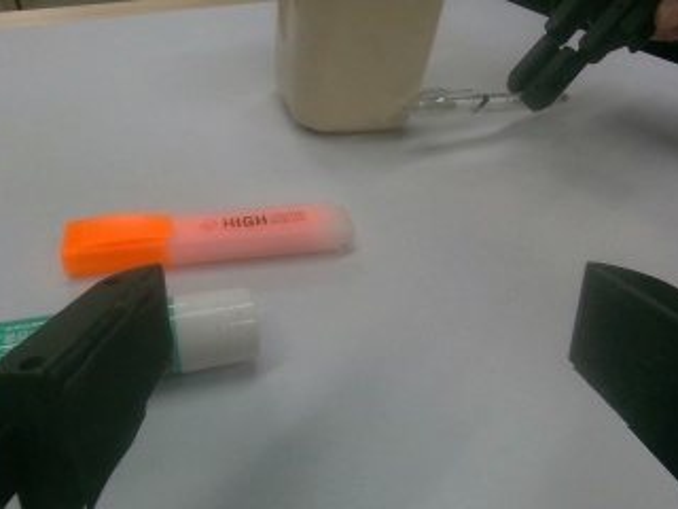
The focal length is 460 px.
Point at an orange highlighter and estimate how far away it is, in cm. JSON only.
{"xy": [113, 242], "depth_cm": 18.3}
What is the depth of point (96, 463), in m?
0.07
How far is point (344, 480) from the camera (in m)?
0.14
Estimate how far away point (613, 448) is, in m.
0.16
